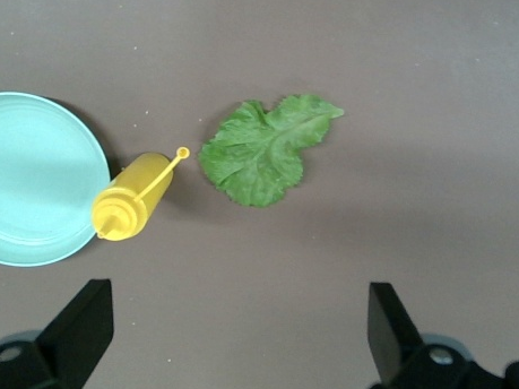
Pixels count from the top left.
Prompt: How much space is there between your fingertips and the mint-green plate at (15, 170), in centimetres?
Response: 43.4

Prompt: Tell me whether the jaws would still fall short of the yellow squeeze bottle at (123, 207) once pushed 41 cm along their axis.
Response: nope

Prompt: Relative to my gripper, is the yellow squeeze bottle at (123, 207) on the left or the right?
Response: left

